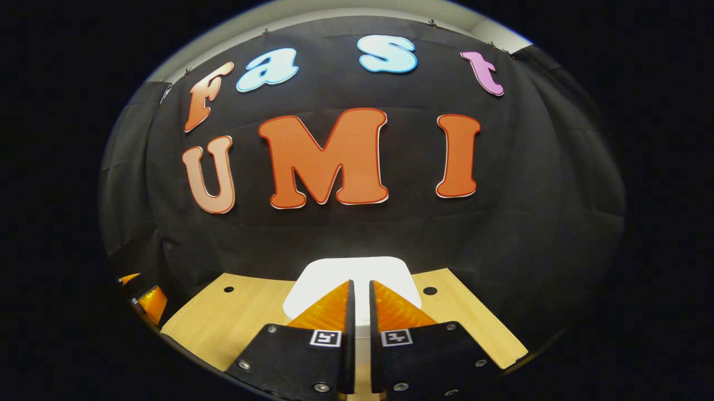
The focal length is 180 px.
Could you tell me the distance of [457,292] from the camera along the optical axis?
49.5 centimetres

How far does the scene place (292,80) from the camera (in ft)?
1.363

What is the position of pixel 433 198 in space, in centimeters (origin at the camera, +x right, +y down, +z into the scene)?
(24.0, -2.4, 53.4)

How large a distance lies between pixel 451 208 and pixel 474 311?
40.5 cm

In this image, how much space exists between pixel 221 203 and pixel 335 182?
468 mm

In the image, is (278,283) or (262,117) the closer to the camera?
(262,117)

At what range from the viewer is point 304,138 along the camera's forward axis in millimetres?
473

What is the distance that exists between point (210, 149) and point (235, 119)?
0.543ft

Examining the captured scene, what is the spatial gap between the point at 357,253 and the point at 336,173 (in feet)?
1.052

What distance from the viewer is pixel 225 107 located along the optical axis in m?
0.430

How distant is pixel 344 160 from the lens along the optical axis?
495mm

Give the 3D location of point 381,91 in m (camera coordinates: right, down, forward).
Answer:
(0.069, -0.384, 0.431)

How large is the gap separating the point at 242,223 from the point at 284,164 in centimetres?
32.0

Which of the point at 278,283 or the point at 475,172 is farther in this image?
the point at 278,283

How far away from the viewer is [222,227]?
59.2cm

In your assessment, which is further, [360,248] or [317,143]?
[360,248]

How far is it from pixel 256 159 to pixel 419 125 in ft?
1.698

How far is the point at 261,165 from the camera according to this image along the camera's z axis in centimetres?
50.3

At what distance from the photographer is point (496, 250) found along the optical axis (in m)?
0.523

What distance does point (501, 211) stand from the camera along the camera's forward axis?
51.7cm

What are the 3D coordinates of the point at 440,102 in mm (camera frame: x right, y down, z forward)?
(257, -367, 431)
